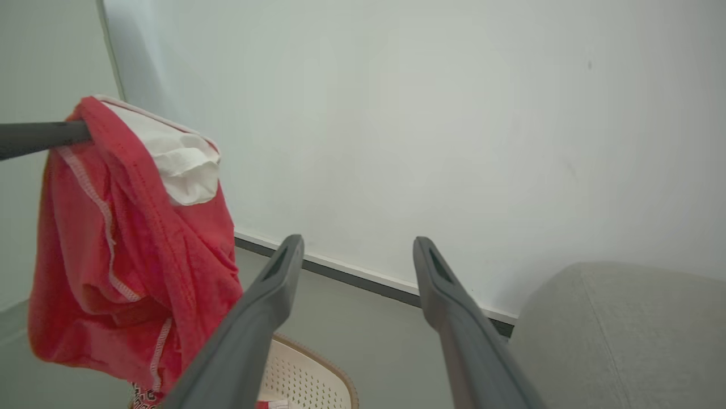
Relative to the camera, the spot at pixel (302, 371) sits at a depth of 472 mm.
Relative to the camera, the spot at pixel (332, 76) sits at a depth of 575 mm.
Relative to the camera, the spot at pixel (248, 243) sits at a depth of 916 mm.
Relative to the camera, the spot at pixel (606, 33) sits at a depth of 381 mm.
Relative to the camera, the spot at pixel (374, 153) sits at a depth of 613 mm.
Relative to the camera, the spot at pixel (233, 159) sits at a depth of 791 mm.
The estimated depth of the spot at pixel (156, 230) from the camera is 187 mm.
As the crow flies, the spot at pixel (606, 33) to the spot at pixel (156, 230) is 615 mm.
